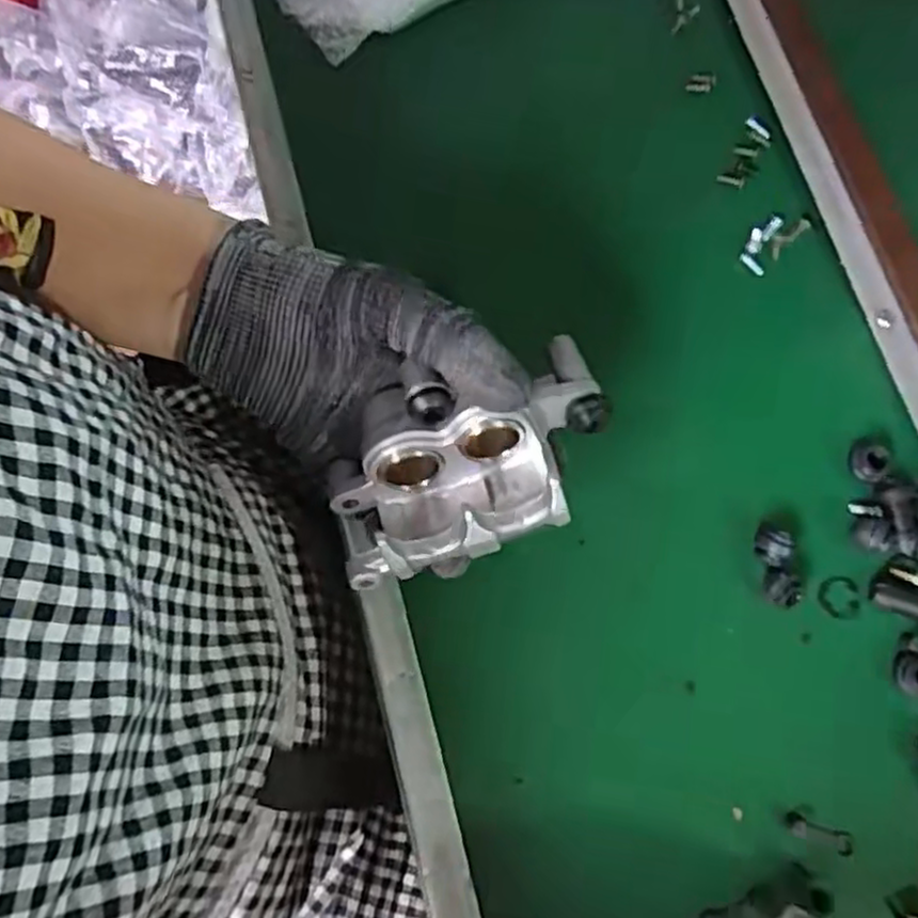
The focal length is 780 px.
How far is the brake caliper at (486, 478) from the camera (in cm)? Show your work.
Edge pixels: (364, 415), (607, 415)
Actual size ≈ 9.2 cm
Apparent size = 607 − 364 = 243 px
Distance from the camera = focal length × actual size / apparent size = 780 × 9.2 / 243 = 29.5 cm
